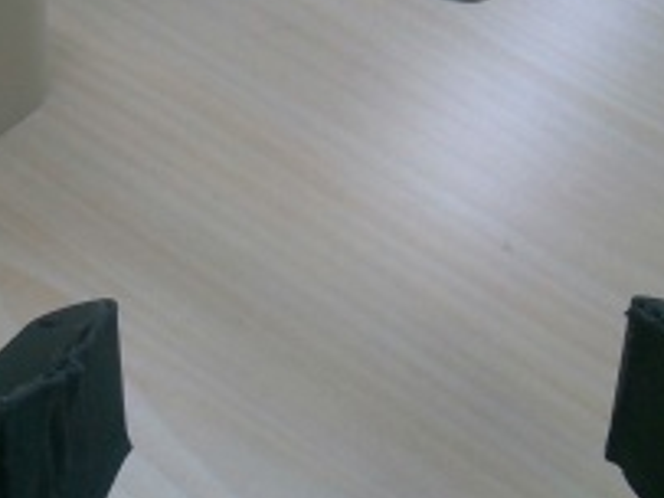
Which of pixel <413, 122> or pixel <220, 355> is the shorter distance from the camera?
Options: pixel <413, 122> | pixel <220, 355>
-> pixel <220, 355>
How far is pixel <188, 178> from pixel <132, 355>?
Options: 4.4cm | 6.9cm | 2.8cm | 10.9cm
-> 6.9cm
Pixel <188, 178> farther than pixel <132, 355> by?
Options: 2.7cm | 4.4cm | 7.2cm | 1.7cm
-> 4.4cm
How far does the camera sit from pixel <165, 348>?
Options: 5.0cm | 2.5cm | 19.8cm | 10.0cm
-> 19.8cm
